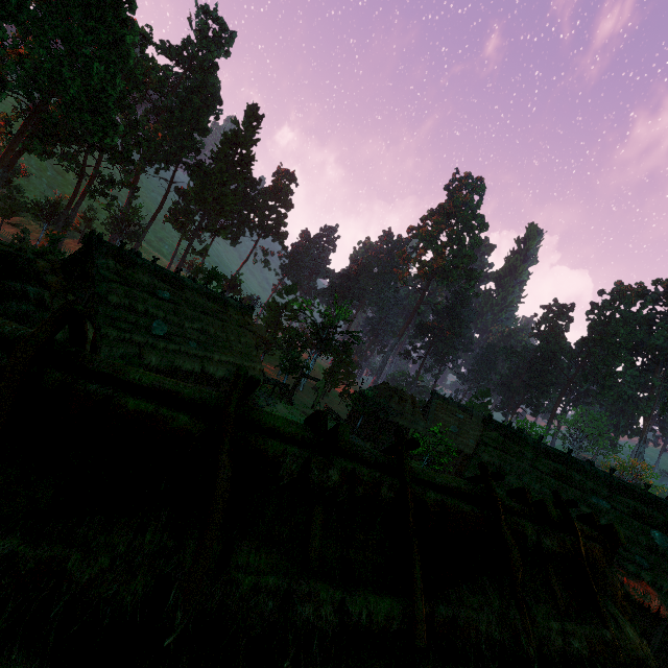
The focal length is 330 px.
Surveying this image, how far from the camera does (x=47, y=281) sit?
10.6 m

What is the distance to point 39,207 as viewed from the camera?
39219mm

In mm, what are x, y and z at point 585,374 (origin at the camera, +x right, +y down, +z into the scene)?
(48617, 7783, 64688)

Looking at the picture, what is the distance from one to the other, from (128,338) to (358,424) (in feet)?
82.7

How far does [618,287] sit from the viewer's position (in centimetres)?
6788

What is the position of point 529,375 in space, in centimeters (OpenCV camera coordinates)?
(4219, 889, 7200)

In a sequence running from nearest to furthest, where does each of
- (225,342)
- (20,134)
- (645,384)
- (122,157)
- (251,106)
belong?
(225,342), (20,134), (122,157), (251,106), (645,384)

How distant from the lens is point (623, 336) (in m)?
63.5

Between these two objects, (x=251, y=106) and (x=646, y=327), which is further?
(x=646, y=327)

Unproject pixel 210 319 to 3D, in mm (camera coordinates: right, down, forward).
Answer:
(-8263, -941, 22312)

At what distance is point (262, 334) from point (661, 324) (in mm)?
79986

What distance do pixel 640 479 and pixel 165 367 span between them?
72.4 metres

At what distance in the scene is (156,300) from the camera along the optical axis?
18.8 metres

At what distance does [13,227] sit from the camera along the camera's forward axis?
43094mm

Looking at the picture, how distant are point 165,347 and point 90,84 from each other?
32.3m

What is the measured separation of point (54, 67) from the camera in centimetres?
2781

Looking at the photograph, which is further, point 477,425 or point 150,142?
point 150,142

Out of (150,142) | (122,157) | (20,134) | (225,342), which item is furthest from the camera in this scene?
(150,142)

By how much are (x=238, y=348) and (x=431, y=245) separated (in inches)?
2377

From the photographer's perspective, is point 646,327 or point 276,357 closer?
point 276,357

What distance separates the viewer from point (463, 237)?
230ft

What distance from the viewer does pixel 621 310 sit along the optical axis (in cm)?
6619

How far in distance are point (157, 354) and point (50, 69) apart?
102 ft
